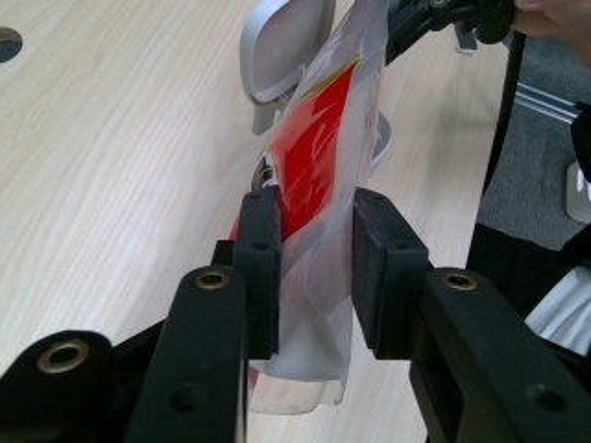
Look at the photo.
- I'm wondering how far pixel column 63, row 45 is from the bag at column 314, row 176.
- Around 425 mm, point to point.
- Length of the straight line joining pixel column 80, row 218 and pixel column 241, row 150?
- 158 mm
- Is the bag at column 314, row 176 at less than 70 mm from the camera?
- no
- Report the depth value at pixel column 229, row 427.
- It's about 48 mm away.
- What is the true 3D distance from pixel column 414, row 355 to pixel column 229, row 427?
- Somewhere around 50 mm.
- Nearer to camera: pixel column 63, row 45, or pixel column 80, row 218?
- Pixel column 80, row 218 is nearer.
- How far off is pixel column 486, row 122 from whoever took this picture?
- I'd estimate 435 mm.
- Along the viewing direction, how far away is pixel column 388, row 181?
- The depth is 395 mm.
